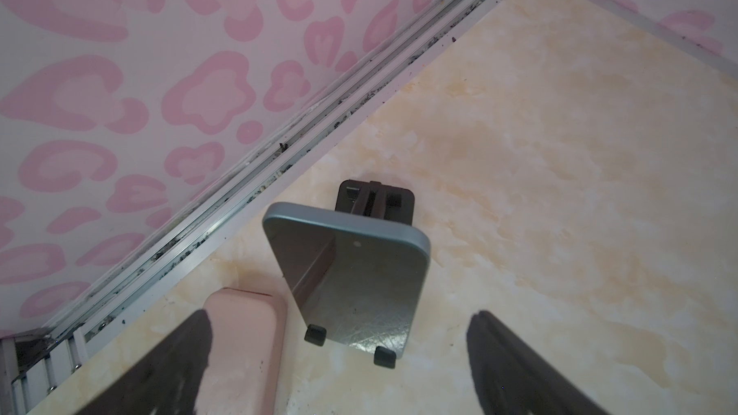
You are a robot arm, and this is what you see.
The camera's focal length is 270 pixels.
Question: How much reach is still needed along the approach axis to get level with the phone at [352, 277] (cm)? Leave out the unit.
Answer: 3.2

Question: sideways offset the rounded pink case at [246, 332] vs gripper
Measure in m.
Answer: left: 0.070

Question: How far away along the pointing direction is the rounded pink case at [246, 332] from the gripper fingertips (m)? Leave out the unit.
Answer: 0.078

